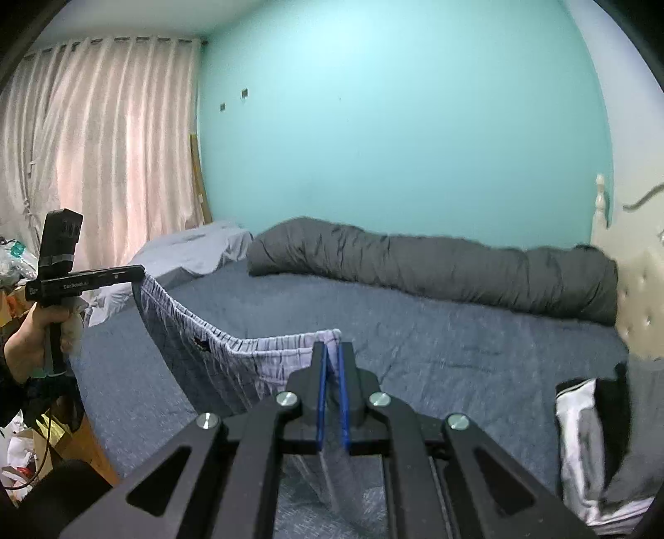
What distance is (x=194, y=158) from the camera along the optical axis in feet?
5.635

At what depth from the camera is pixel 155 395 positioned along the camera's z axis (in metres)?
0.511

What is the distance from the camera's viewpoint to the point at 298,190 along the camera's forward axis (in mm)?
1463

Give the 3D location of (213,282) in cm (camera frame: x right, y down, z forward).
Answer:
(-59.1, -1.7, 118.1)

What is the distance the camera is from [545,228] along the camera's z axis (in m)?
0.862

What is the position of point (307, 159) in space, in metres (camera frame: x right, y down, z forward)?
(-0.143, -0.734, 1.357)

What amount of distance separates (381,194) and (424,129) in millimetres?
408

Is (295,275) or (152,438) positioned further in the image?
(295,275)

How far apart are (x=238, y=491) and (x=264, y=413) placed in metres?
0.031

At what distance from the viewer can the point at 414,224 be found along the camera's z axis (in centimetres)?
120.3

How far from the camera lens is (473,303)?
0.850 m

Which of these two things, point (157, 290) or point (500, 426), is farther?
point (500, 426)

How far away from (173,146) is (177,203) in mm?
478

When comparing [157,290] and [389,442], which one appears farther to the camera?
[157,290]

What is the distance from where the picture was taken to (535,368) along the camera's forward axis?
50.0 centimetres

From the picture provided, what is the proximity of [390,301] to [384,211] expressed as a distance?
552 millimetres

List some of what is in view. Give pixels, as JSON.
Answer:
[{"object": "shorts", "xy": [233, 356]}]

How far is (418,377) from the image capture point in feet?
1.876
